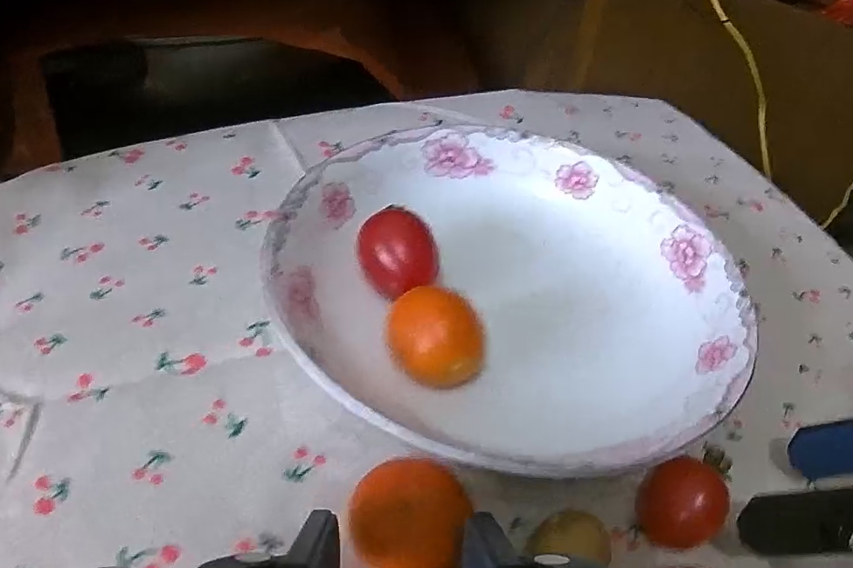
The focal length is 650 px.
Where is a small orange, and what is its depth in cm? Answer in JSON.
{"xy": [433, 324], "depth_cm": 20.5}
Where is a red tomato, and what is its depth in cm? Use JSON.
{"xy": [398, 257], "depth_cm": 23.2}
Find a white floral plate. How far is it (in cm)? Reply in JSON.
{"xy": [617, 312], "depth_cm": 25.5}
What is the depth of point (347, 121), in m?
0.34
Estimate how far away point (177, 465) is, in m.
0.20
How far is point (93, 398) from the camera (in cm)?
21.1
